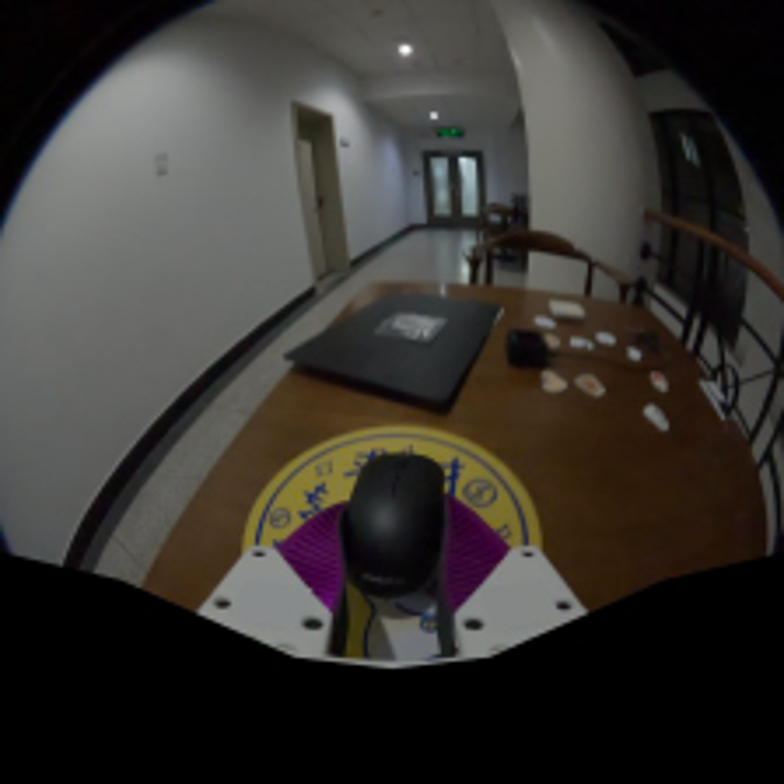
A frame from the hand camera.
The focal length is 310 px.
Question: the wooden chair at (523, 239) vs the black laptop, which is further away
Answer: the wooden chair

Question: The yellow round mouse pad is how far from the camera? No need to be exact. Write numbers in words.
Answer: twenty-five centimetres

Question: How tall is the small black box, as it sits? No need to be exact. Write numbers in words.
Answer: three centimetres

